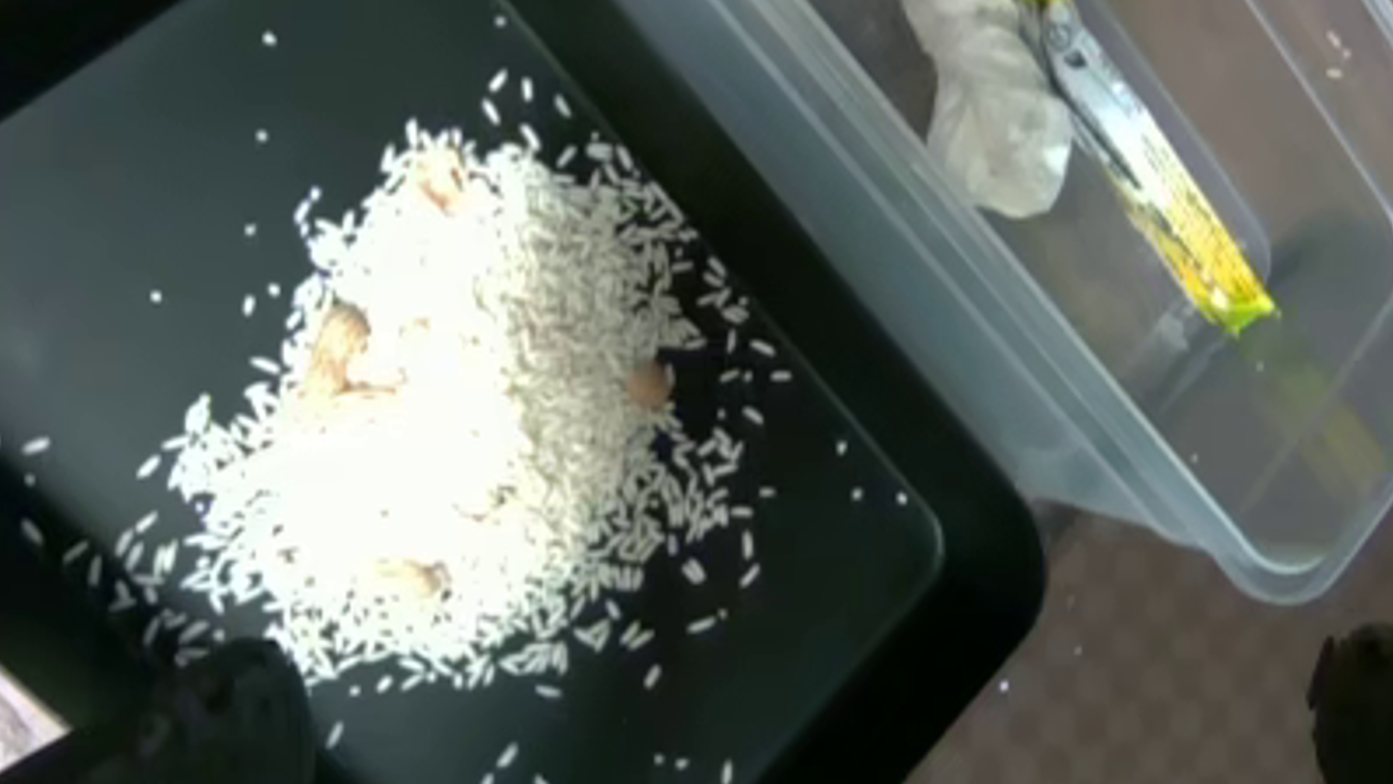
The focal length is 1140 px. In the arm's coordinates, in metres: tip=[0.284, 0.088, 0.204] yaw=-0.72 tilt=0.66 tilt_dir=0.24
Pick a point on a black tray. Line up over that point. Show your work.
Black tray: at (36, 173)
Going straight down, the gripper lands at: (458, 477)
Error right in the picture ≈ -0.095 m
Error up in the picture ≈ 0.071 m
Picture right, in the arm's axes = (cos(yaw), sin(yaw)) = (cos(-0.72), sin(-0.72)) = (0.752, -0.659)
Picture up, in the arm's axes = (-sin(yaw), cos(yaw)) = (0.659, 0.752)
Move = error right * picture right + error up * picture up = -0.095 * (0.752, -0.659) + 0.071 * (0.659, 0.752) = (-0.025, 0.116) m
Goal = tip + move = (0.284, 0.088) + (-0.025, 0.116) = (0.259, 0.204) m
Length of the move = sqrt((-0.025)^2 + 0.116^2) = 0.119 m
Lined up before moving (within 0.02 m)? 0.119 >= 0.02, so no
